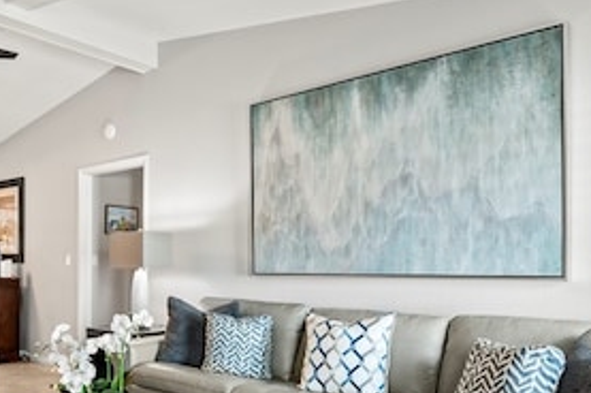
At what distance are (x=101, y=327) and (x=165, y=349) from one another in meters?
2.38

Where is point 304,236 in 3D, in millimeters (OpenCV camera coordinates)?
(19, 280, 4160)

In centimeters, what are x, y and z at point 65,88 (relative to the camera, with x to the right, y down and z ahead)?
(-226, -106, 555)

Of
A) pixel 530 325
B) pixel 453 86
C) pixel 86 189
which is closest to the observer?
pixel 530 325

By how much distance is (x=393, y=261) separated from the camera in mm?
3832

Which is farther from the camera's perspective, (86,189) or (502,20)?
(86,189)

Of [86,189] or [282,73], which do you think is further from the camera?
[86,189]

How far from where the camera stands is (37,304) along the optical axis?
19.4ft

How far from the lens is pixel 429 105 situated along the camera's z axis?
3795mm

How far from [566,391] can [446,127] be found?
1.61 meters

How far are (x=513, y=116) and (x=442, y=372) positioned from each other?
1404 mm

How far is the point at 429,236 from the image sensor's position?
374cm

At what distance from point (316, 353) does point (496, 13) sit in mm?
2075

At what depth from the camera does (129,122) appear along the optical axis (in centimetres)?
520

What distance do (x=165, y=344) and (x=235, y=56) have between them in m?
2.22

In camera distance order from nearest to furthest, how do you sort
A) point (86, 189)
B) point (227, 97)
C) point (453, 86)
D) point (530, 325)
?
point (530, 325) → point (453, 86) → point (227, 97) → point (86, 189)

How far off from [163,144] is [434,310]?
2.52 metres

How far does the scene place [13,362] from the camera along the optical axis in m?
5.81

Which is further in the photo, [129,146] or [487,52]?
[129,146]

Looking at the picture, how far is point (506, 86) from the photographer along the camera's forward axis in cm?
360

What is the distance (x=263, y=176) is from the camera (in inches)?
172

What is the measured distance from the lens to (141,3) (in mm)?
4031

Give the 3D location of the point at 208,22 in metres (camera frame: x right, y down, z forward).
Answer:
(-0.68, -1.26, 4.45)
